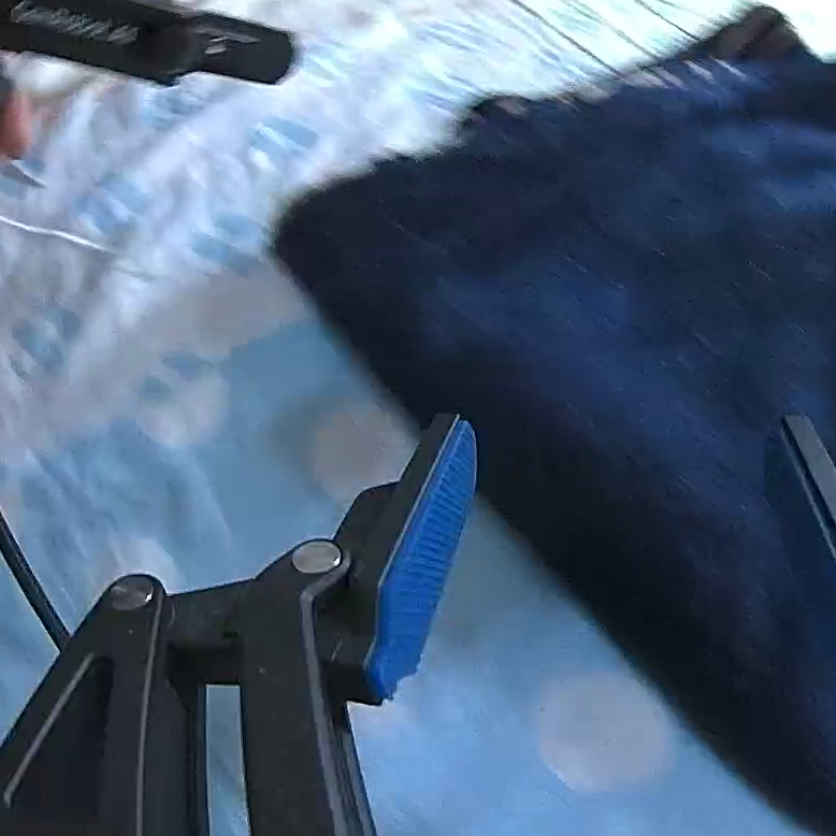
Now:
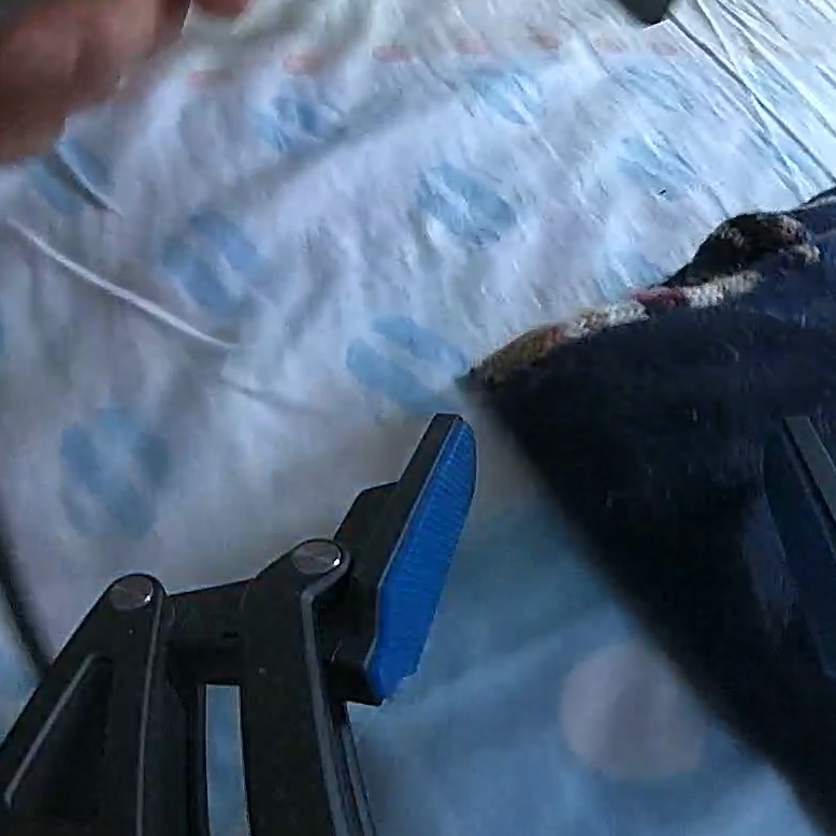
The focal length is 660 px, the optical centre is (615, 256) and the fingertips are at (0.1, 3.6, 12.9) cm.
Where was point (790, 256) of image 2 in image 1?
[497, 115]
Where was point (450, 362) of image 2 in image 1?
[260, 236]
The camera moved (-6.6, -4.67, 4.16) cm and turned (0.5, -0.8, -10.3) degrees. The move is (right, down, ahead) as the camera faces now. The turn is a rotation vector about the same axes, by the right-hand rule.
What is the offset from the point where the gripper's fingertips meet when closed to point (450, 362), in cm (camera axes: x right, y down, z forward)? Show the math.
Same point in image 1: (260, 236)
Lens distortion: too large to triangulate
Depth by eye ≈ 13.7 cm
Right of the camera = (x - centre x) · depth / focal length = (450 - 615) · 13.7 / 660 = -3.4 cm
Down from the camera = (y - centre y) · depth / focal length = (362 - 256) · 13.7 / 660 = 2.2 cm
From the fingertips = (right, down, depth) - fingertips = (-3.4, 2.2, 13.7) - (0.1, 3.6, 12.9) = (-3.5, -1.4, 0.8) cm
Between the fingers? maybe
